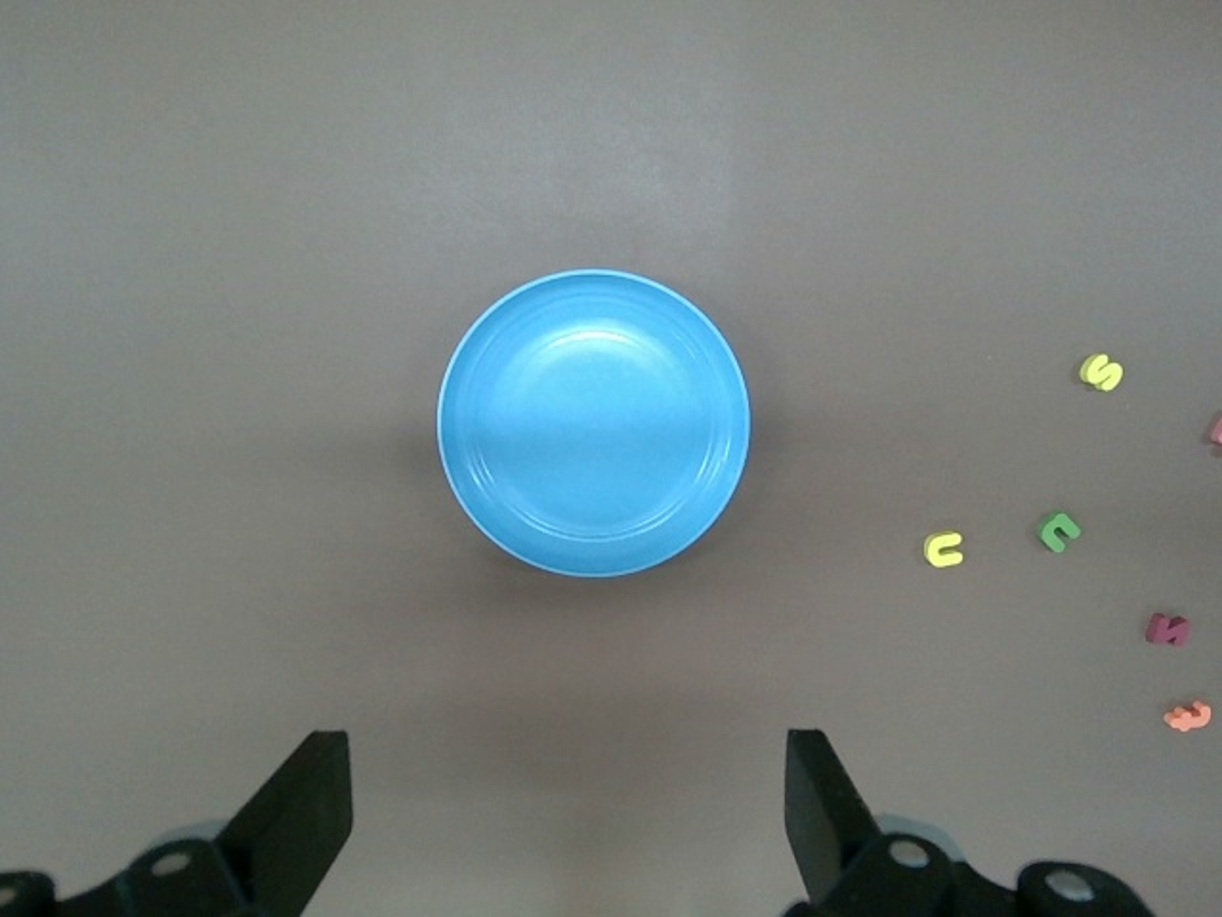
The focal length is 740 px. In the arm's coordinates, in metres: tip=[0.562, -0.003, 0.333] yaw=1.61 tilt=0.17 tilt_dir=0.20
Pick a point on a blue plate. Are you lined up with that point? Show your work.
Blue plate: at (596, 415)
Where the gripper would land: (585, 433)
Offset right in the image ≈ 0.007 m
Offset up in the image ≈ 0.012 m
Image right, in the arm's axes = (cos(yaw), sin(yaw)) = (cos(1.61), sin(1.61)) = (-0.039, 0.999)
Image up, in the arm's axes = (-sin(yaw), cos(yaw)) = (-0.999, -0.039)
Move = offset right × image right + offset up × image up = 0.007 × (-0.039, 0.999) + 0.012 × (-0.999, -0.039) = (-0.012, 0.007) m
New position = tip + move = (0.562, -0.003) + (-0.012, 0.007) = (0.550, 0.004) m
Distance to move = √((-0.012)² + 0.007²) = 0.014 m
Lined up (within 0.02 m)? 0.014 < 0.02, so yes
